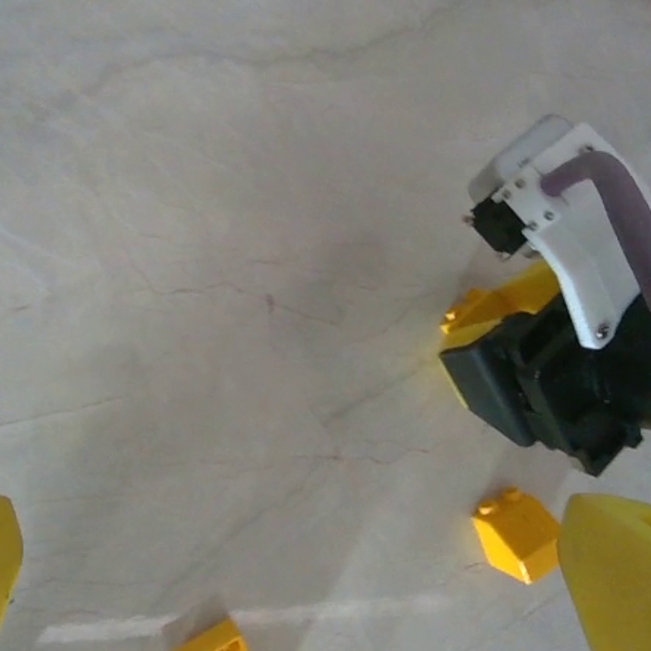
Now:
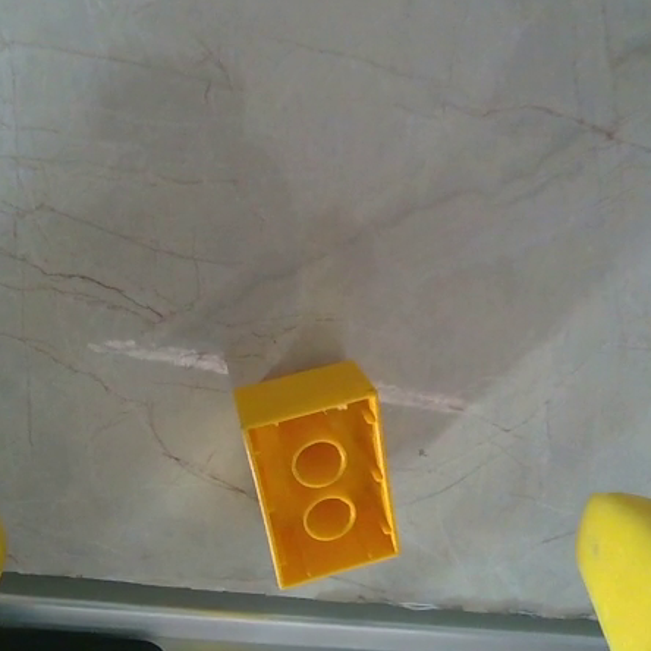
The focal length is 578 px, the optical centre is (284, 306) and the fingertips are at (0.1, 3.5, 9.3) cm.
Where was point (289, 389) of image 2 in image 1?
[196, 645]
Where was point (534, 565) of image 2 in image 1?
out of view
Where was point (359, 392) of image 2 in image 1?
[233, 636]
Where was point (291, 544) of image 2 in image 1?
out of view
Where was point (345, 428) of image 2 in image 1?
out of view
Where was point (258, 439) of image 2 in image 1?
out of view
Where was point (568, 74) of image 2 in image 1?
[303, 437]
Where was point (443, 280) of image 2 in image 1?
[272, 556]
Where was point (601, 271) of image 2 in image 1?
[359, 525]
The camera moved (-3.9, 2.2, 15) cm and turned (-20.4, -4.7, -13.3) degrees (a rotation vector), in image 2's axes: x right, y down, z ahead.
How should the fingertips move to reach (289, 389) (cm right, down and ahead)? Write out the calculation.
Match in image 1: (196, 645)
Lens distortion: small
With the camera's turn undone = (196, 645) rotated by (20.4, 4.7, 13.3) degrees = (208, 388)
Disparity in x = 208 − 289 = -81 px
Pixels from centre = 208 − 284 = -76 px
Depth = (focal length × move right − pixels from centre × move ahead) / disparity = (578 × (-3.9) − (-76) × 15) / (-81) = (-2254.2 − (-1140)) / (-81) = -1114.2 / (-81) = 13.8 cm
Right of the camera = (x − centre x) × depth / focal length = (289 − 284) × 13.8 / 578 = 0.1 cm
Down from the camera = (y − centre y) × depth / focal length = (389 − 306) × 13.8 / 578 = 2.0 cm
Offset = (right, down, depth) − fingertips = (0.1, 2.0, 13.8) − (0.1, 3.5, 9.3) = (0.0, -1.5, 4.5) cm
Would the fingertips close on that exact spot? no
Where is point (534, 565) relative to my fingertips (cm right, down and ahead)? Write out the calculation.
Match in image 1: out of view, so can't triangulate
Estimated depth ≈ 18.7 cm
Right of the camera ≈ 8.2 cm
Down from the camera ≈ 8.5 cm
Offset = (right, down, depth) − fingertips = (8.2, 8.5, 18.7) − (0.1, 3.5, 9.3) = (8.1, 5.0, 9.4) cm
Would the fingertips close on that exact spot? no
